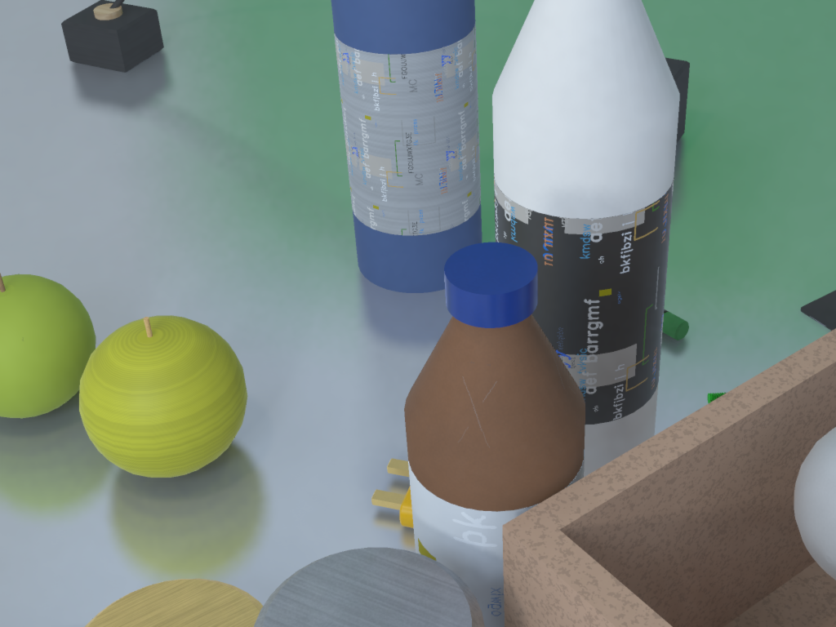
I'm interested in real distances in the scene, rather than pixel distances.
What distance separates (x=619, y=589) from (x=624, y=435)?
0.197m

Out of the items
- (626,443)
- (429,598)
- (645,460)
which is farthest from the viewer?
(626,443)

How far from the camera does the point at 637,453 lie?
43.0cm

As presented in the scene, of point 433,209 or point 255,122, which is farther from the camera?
point 255,122

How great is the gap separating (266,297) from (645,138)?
0.308 metres

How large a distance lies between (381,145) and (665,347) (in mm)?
188

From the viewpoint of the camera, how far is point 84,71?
1000 mm

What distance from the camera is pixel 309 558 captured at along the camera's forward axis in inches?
22.09

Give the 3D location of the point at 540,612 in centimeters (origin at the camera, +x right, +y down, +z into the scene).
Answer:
(4.0, 9.8, 40.8)

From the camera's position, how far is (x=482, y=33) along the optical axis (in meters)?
1.015

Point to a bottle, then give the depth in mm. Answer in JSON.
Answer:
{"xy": [489, 420], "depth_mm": 404}

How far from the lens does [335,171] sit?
0.845 meters

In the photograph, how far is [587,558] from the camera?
15.47 inches

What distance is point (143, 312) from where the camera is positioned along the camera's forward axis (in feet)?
2.375

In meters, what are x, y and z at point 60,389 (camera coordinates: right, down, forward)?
(-0.181, 0.039, 0.627)

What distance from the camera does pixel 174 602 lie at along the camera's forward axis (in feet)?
1.637

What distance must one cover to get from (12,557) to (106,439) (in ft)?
0.226

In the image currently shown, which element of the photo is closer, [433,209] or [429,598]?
[429,598]
